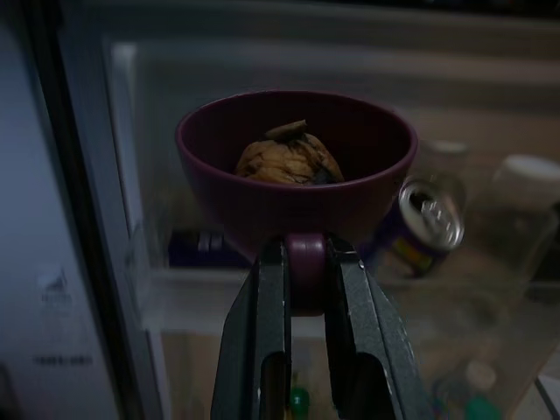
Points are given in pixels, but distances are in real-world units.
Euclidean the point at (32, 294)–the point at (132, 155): 21 cm
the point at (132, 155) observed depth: 30 cm
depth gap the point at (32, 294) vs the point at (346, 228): 25 cm
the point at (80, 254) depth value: 36 cm
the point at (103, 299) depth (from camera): 39 cm
